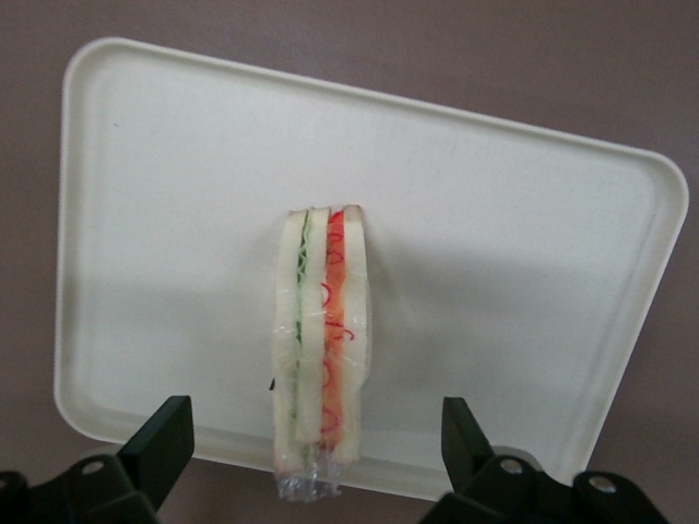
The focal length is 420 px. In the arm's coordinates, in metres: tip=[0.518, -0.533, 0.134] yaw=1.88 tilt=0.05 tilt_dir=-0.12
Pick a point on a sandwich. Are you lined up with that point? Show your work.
Sandwich: pixel (322, 360)
Where the gripper would land: (328, 355)
Error right in the image ≈ -0.003 m
Error up in the image ≈ -0.002 m
Image right, in the arm's axes = (cos(yaw), sin(yaw)) = (cos(1.88), sin(1.88)) = (-0.304, 0.953)
Image up, in the arm's axes = (-sin(yaw), cos(yaw)) = (-0.953, -0.304)
Move = error right × image right + error up × image up = -0.003 × (-0.304, 0.953) + (-0.002) × (-0.953, -0.304) = (0.003, -0.002) m
New position = tip + move = (0.518, -0.533) + (0.003, -0.002) = (0.521, -0.535) m
Length of the move = √(0.003² + (-0.002)²) = 0.004 m
Lined up (within 0.02 m)? 0.004 < 0.02, so yes
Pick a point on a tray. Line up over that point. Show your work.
Tray: pixel (524, 239)
Where the gripper would land: (328, 355)
Error right in the image ≈ 0.121 m
Error up in the image ≈ 0.044 m
Image right, in the arm's axes = (cos(yaw), sin(yaw)) = (cos(1.88), sin(1.88)) = (-0.304, 0.953)
Image up, in the arm's axes = (-sin(yaw), cos(yaw)) = (-0.953, -0.304)
Move = error right × image right + error up × image up = 0.121 × (-0.304, 0.953) + 0.044 × (-0.953, -0.304) = (-0.079, 0.102) m
New position = tip + move = (0.518, -0.533) + (-0.079, 0.102) = (0.439, -0.431) m
Length of the move = √((-0.079)² + 0.102²) = 0.129 m
Already lined up (within 0.02 m)? 0.129 ≥ 0.02, so no
